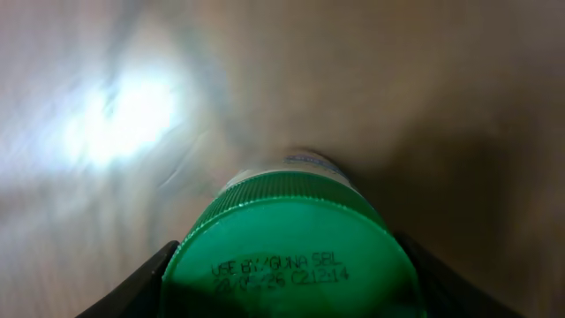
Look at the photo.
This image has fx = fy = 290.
How distant is the spot at pixel column 148, row 59 from the green-capped bottle at column 287, row 257?
12.8 cm.

How distant is the spot at pixel column 203, row 230 from the spot at pixel column 171, row 272?
1.3 cm.

How distant is the spot at pixel column 247, row 124 from the spot at pixel column 532, row 168?
15.4 cm.

How distant is the spot at pixel column 28, row 20 from the spot at pixel column 54, row 63?
2.3 cm.

Is the spot at pixel column 171, row 272 nearer the camera than the spot at pixel column 28, row 20, or is it the reverse?
The spot at pixel column 171, row 272.

Which one is more in the foreground, the spot at pixel column 203, row 230 or the spot at pixel column 54, row 63?
The spot at pixel column 203, row 230.

Which of these is closer to the viewer: the spot at pixel column 148, row 59 or the green-capped bottle at column 287, row 257?
The green-capped bottle at column 287, row 257.

